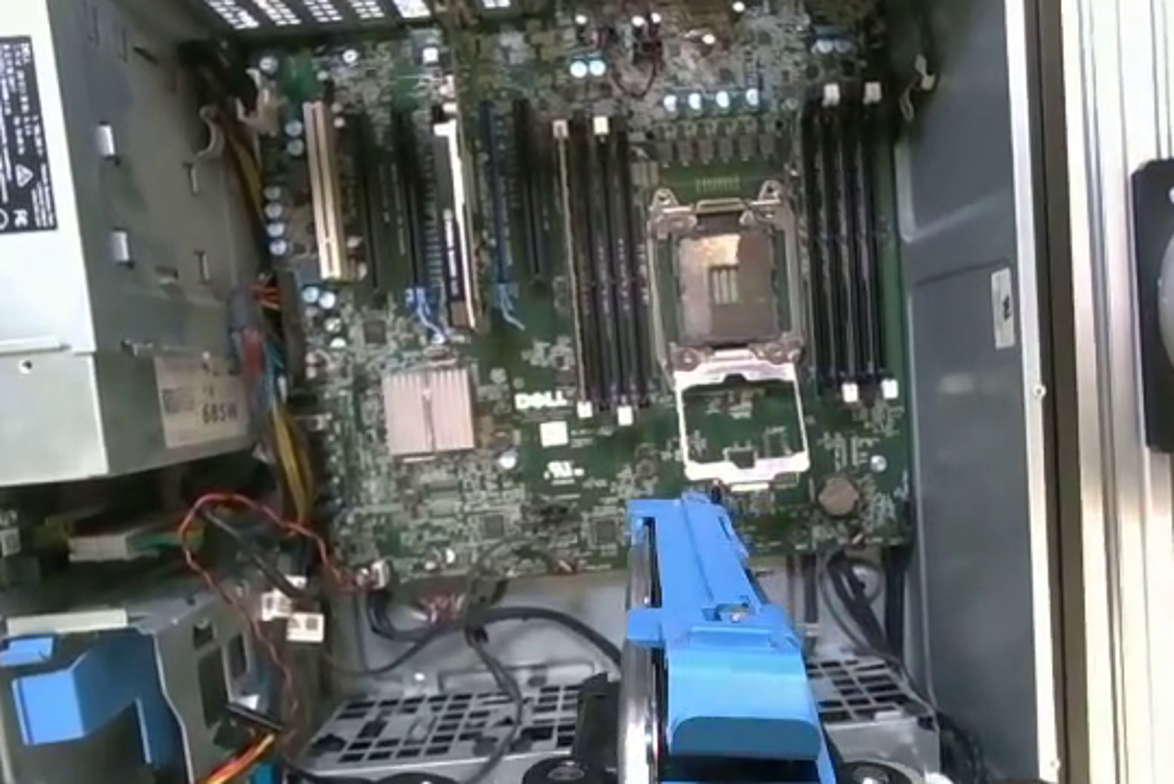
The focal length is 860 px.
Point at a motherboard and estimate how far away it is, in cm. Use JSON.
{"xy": [587, 235], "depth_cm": 44.6}
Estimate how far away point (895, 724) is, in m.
0.40
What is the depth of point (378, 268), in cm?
44.6
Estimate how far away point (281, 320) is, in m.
0.43
